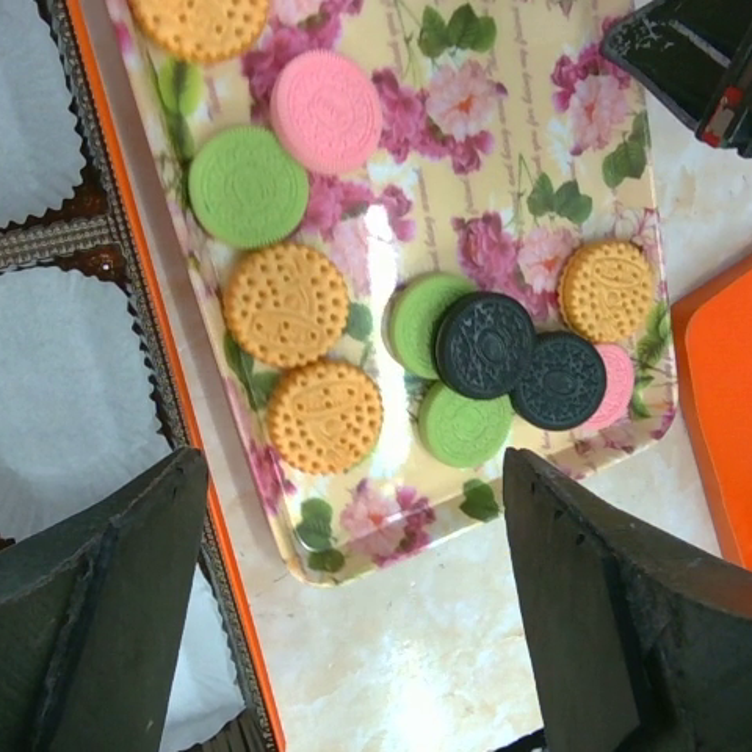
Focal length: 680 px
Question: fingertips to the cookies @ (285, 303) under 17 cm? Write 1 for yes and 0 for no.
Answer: 1

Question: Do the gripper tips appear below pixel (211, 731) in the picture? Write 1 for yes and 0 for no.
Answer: 0

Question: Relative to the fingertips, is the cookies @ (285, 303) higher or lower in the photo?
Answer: higher

